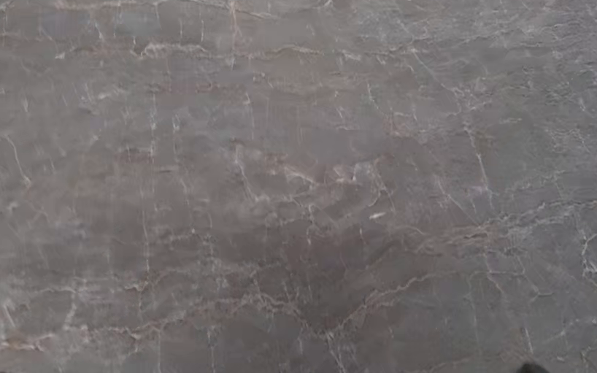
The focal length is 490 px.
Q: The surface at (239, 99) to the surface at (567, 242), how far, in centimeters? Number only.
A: 20
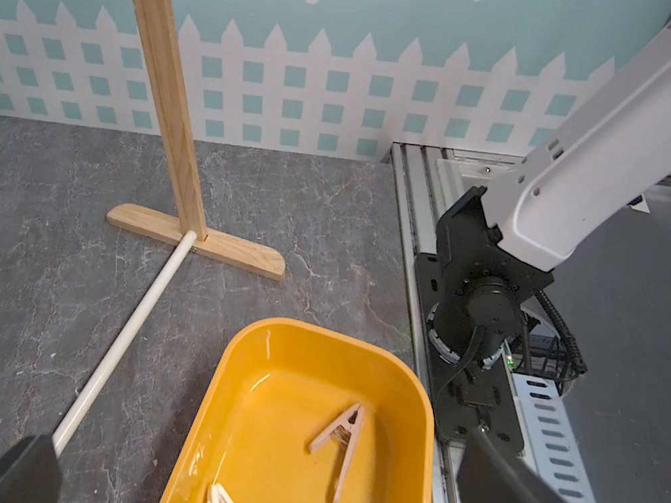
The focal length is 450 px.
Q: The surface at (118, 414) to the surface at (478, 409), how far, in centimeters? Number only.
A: 31
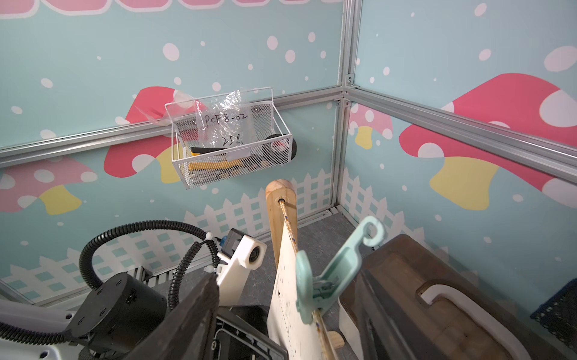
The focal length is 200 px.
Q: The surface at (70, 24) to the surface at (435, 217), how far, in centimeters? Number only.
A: 81
